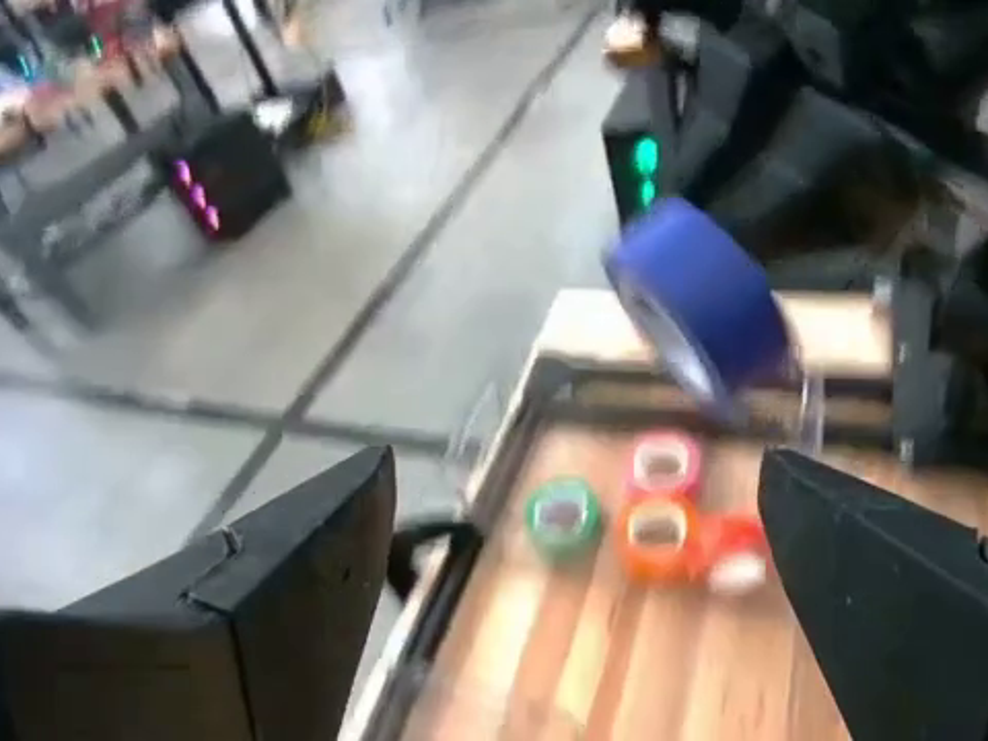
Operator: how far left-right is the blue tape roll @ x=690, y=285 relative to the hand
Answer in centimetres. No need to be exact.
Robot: right 3
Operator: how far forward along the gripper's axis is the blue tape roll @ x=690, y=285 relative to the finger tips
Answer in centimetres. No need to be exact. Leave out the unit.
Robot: 8
